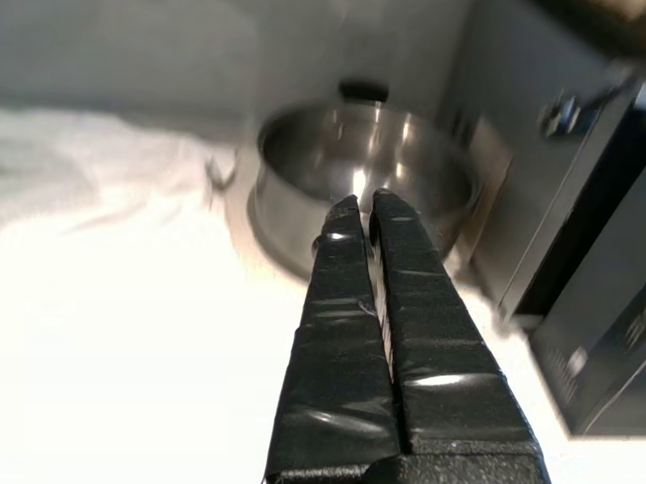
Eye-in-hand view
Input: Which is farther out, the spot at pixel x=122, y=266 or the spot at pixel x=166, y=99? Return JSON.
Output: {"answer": "spot at pixel x=166, y=99"}
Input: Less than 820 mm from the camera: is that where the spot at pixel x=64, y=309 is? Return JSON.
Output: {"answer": true}
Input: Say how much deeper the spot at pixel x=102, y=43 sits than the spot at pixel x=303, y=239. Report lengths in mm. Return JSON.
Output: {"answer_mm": 146}
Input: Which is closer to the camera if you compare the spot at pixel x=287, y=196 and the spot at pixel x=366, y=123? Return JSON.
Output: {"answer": "spot at pixel x=287, y=196"}
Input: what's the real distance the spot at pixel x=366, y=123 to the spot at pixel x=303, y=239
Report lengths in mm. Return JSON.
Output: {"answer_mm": 222}
